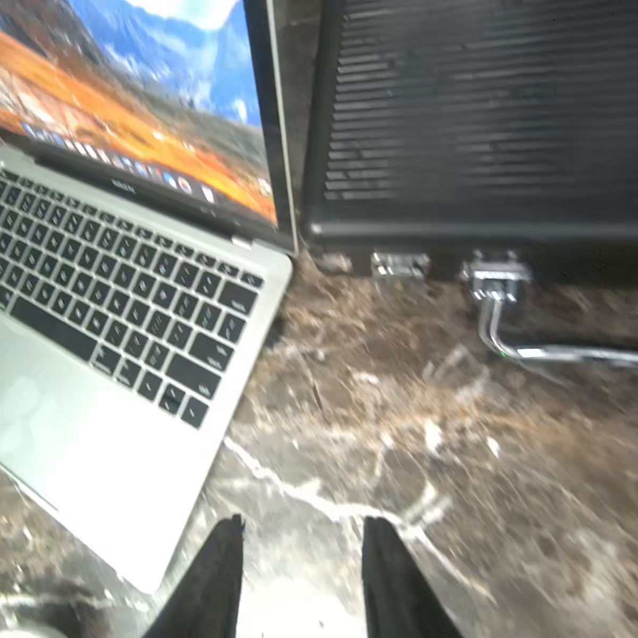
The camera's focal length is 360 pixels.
Question: Give the horizontal offset in the image from the fingertips to the laptop at (x=80, y=346). (Unit: inches)
Answer: left by 6.3 inches

Question: Estimate the distance between the camera and the laptop at (x=80, y=346). (Unit: inches)
Answer: around 10.3 inches

